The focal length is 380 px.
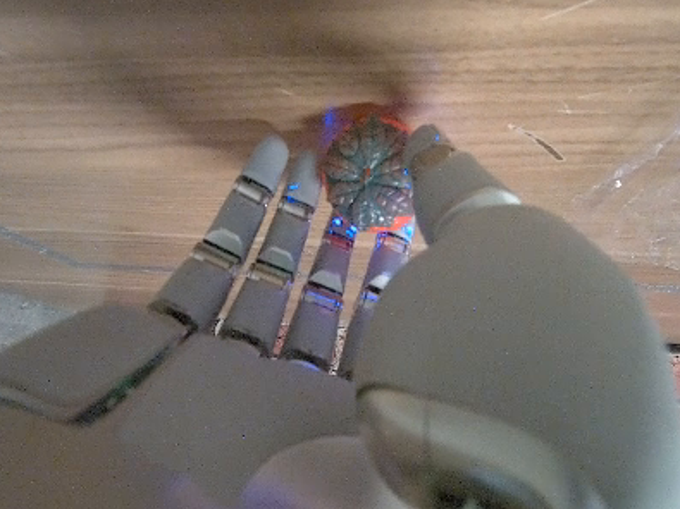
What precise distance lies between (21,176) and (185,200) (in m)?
0.09

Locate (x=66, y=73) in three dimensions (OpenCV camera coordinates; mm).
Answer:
(-101, -61, 142)

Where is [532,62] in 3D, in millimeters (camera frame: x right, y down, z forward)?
(61, -56, 125)

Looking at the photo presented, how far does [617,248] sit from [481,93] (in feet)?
0.60

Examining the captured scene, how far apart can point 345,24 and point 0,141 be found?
18.0 centimetres

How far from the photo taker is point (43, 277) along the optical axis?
0.43 meters

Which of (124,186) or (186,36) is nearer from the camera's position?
(186,36)

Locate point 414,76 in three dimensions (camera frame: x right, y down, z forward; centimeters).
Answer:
(2.5, -5.6, 13.3)

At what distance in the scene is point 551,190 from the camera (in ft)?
0.64

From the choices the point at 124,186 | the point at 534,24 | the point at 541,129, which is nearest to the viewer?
the point at 534,24

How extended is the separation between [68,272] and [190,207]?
264 millimetres

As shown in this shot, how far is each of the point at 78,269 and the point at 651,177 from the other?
1.535 ft

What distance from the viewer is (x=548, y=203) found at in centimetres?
20.8

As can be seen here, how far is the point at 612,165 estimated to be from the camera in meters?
0.17

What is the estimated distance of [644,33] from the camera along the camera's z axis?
0.372 ft

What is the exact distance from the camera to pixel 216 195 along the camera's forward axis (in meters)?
0.22

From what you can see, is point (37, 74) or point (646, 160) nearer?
point (37, 74)

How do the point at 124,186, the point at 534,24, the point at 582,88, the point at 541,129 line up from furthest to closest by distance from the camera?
the point at 124,186 > the point at 541,129 > the point at 582,88 > the point at 534,24

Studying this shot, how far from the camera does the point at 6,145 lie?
0.619 feet

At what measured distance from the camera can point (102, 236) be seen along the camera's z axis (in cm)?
30.1

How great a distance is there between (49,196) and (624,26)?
0.961ft

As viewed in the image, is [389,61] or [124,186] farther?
[124,186]

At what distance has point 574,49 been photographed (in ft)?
0.39
